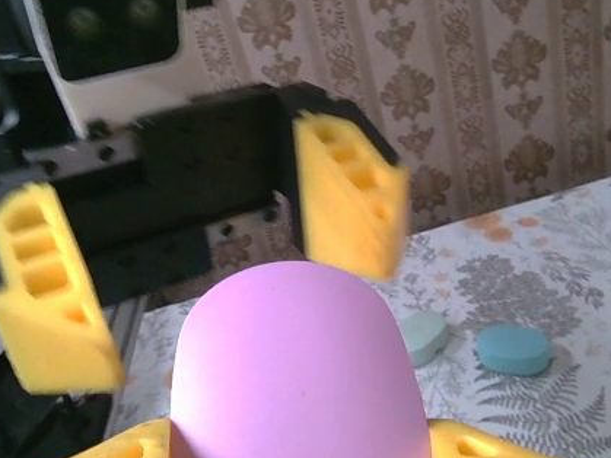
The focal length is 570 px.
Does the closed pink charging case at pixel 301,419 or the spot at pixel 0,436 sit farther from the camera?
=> the spot at pixel 0,436
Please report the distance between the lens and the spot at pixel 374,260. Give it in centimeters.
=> 17.7 centimeters
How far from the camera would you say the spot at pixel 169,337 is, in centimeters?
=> 67.9 centimeters
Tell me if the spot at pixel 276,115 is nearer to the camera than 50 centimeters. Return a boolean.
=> true
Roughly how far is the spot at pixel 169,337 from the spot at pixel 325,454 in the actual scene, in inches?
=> 24.7 inches
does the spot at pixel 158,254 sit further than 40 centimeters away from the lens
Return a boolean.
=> false
